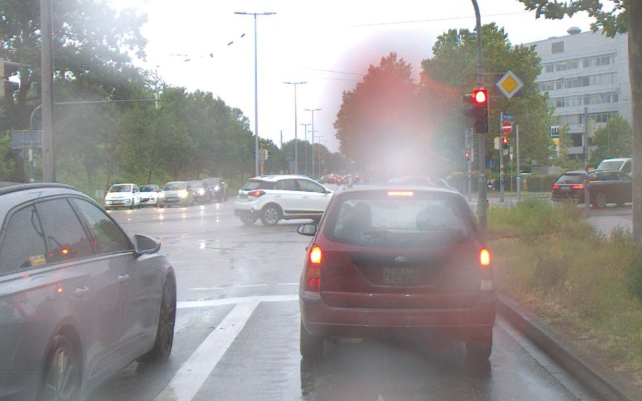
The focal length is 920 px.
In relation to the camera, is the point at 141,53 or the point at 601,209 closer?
the point at 601,209

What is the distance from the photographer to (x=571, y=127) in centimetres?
812

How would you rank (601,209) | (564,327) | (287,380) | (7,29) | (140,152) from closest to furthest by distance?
(287,380), (601,209), (564,327), (7,29), (140,152)

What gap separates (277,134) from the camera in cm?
735

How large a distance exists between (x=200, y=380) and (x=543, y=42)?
13.5ft

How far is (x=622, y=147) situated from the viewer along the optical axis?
8120 mm

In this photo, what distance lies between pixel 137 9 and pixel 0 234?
2511 inches

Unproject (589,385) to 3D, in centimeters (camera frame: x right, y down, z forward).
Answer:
(235, 155, 803)

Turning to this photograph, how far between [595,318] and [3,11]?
5661 cm

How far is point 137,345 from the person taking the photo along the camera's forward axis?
6.63m

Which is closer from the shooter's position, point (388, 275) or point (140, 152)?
point (388, 275)

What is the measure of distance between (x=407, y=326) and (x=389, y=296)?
27 cm

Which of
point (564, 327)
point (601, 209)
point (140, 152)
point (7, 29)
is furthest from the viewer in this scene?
point (140, 152)

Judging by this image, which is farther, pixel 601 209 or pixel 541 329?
pixel 541 329

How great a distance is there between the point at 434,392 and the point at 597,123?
2.78 m

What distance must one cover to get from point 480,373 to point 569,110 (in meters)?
2.51

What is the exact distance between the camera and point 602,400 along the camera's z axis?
26.4ft

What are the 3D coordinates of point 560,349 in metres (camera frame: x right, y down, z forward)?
(2.09, 1.24, 7.98)

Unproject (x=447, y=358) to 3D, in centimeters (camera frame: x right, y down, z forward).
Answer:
(100, 119, 728)

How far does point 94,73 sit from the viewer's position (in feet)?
216

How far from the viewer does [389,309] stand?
23.9 feet

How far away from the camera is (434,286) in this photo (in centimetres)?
725

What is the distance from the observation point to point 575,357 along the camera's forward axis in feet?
26.1
